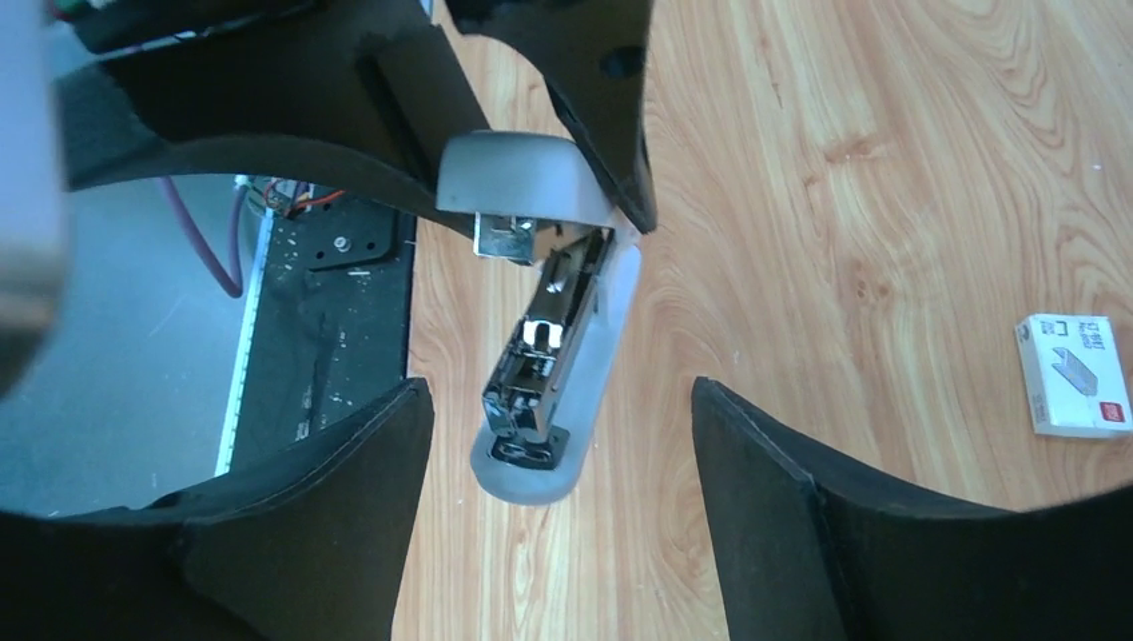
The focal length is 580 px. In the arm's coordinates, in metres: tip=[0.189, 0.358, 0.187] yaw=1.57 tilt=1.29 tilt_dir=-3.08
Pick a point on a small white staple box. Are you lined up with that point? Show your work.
Small white staple box: at (1068, 350)
Going straight down, the gripper lands at: (537, 386)
Offset right in the picture ≈ 0.208 m
Offset up in the picture ≈ 0.045 m
Picture right, in the arm's axes = (cos(yaw), sin(yaw)) = (cos(1.57), sin(1.57)) = (0.001, 1.000)
Picture up, in the arm's axes = (-sin(yaw), cos(yaw)) = (-1.000, 0.001)
Move = offset right × picture right + offset up × picture up = 0.208 × (0.001, 1.000) + 0.045 × (-1.000, 0.001) = (-0.045, 0.208) m
New position = tip + move = (0.189, 0.358) + (-0.045, 0.208) = (0.144, 0.566) m
Length of the move = √((-0.045)² + 0.208²) = 0.213 m
Lined up (within 0.02 m)? 0.213 ≥ 0.02, so no
